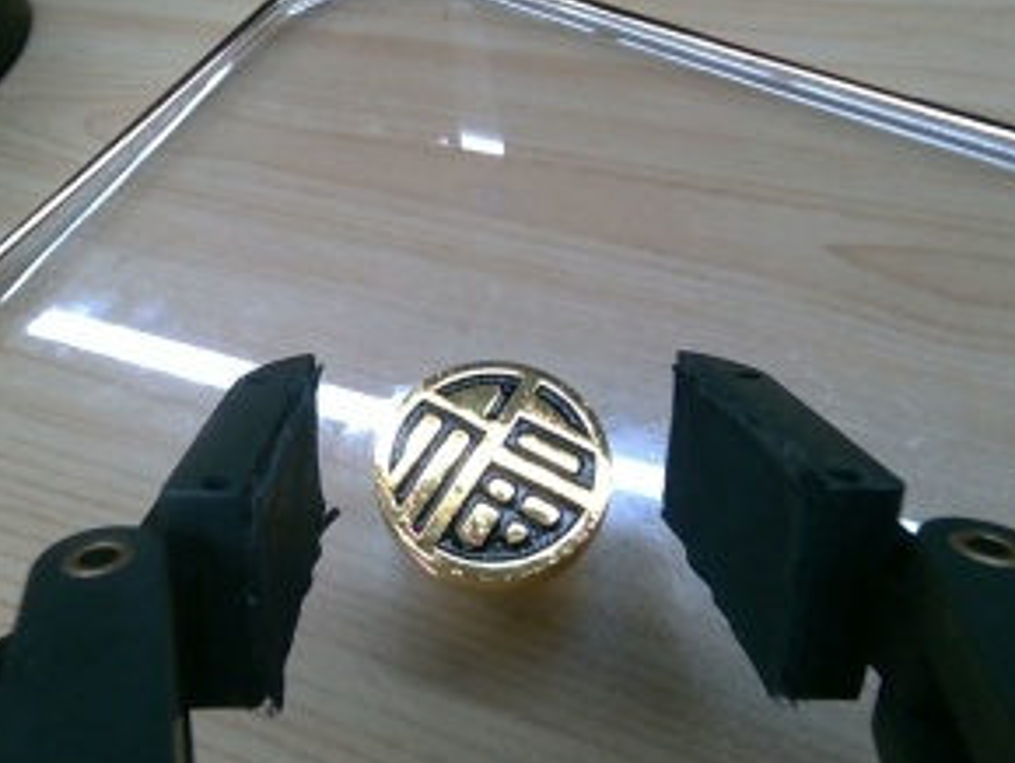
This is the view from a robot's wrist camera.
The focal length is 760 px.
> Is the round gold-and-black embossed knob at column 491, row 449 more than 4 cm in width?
Nope.
